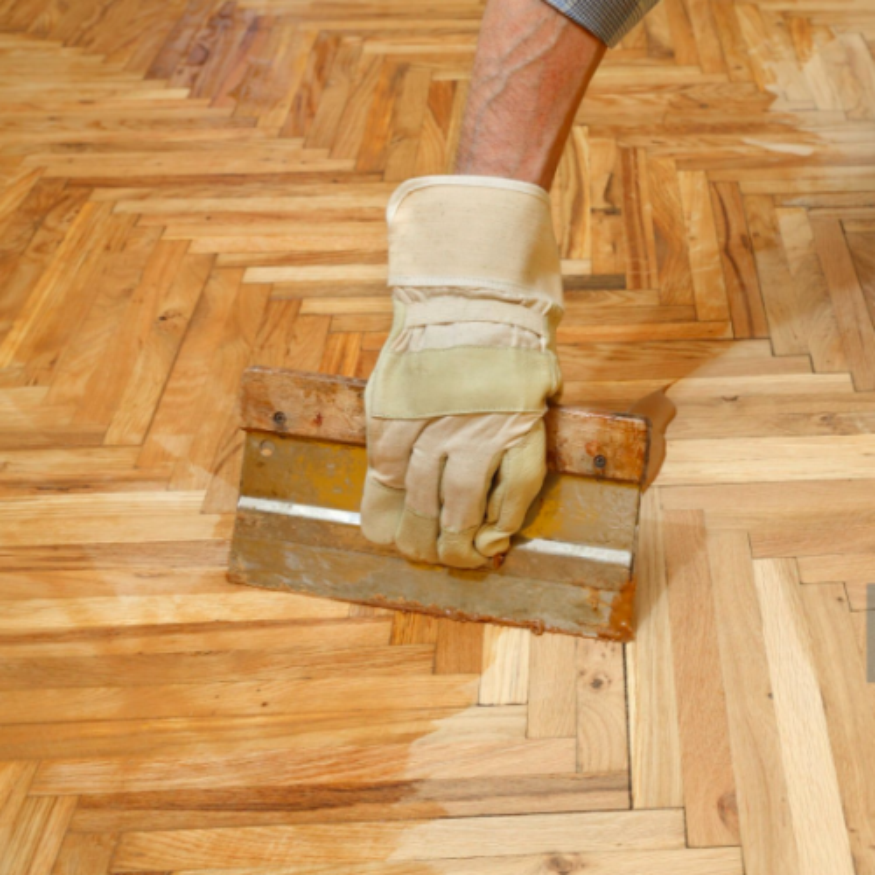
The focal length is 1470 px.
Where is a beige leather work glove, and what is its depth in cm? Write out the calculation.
Pixel: (464, 370)
Opposite edges: (443, 562), (482, 177)
Span in the image = sqrt((482 - 443)**2 + (562 - 177)**2) = 387 px
True span ~ 24.4 cm
Depth = focal length * true span / span in the image = 1470 * 24.4 / 387 = 92.7 cm
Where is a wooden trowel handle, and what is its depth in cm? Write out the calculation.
Pixel: (347, 424)
Opposite edges: (242, 396), (648, 448)
Span in the image = sqrt((648 - 242)**2 + (448 - 396)**2) = 409 px
True span ~ 27.4 cm
Depth = focal length * true span / span in the image = 1470 * 27.4 / 409 = 98.5 cm
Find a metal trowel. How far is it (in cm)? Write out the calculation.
Pixel: (359, 571)
Opposite edges: (240, 487), (636, 543)
Span in the image = sqrt((636 - 240)**2 + (543 - 487)**2) = 400 px
True span ~ 27.1 cm
Depth = focal length * true span / span in the image = 1470 * 27.1 / 400 = 99.6 cm
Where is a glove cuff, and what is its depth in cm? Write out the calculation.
Pixel: (475, 238)
Opposite edges: (387, 219), (559, 258)
Span in the image = sqrt((559 - 387)**2 + (258 - 219)**2) = 176 px
True span ~ 11.0 cm
Depth = focal length * true span / span in the image = 1470 * 11.0 / 176 = 91.9 cm
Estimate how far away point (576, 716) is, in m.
0.953
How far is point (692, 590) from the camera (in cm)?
101.1
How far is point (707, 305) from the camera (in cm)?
124.5
